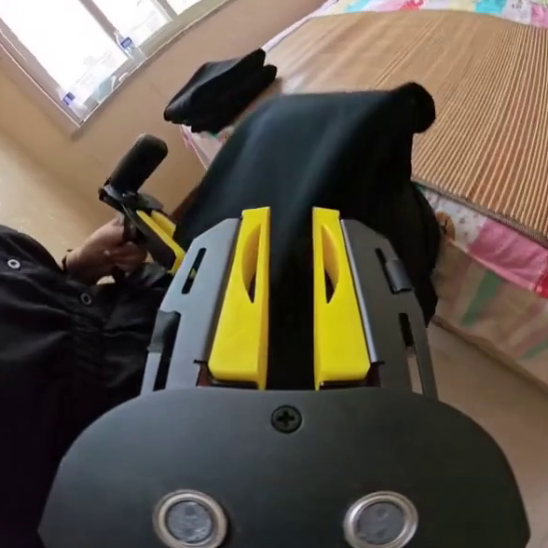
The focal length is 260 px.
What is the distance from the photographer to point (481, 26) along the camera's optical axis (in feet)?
1.406

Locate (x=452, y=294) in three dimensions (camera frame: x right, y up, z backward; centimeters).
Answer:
(38.2, -6.1, -49.0)

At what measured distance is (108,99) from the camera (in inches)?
45.54

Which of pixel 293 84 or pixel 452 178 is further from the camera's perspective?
pixel 293 84

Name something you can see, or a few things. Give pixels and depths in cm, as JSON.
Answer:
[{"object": "bed", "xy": [491, 71], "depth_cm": 38.5}]

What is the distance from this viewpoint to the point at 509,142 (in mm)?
330

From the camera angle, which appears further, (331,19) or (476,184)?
(331,19)

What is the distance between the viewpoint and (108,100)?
1159 mm

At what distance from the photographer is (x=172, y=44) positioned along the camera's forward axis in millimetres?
1138

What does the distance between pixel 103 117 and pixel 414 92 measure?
67.75 inches

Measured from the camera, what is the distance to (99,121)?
3.957 ft

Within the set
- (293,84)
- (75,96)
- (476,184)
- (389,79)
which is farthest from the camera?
(75,96)

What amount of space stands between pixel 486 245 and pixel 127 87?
6.064ft

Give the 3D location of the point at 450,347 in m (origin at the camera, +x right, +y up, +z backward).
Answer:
(0.620, -0.290, -0.804)

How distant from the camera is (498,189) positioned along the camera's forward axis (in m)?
0.325

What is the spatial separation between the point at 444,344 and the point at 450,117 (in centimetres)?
75.7

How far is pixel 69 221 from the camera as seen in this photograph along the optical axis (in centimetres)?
111.7

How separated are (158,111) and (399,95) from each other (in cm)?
165.4
